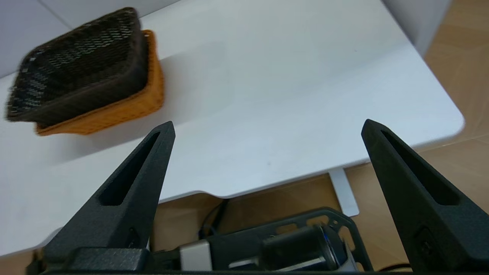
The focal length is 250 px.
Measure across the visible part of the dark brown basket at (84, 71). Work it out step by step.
Actual span ≈ 31.3 cm
Edge pixels: (9, 97), (146, 44)
Span in the image = √((146 - 9)² + (97 - 44)²) = 147 px
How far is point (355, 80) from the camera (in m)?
0.451
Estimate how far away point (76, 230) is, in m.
0.068
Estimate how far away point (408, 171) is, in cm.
8.9
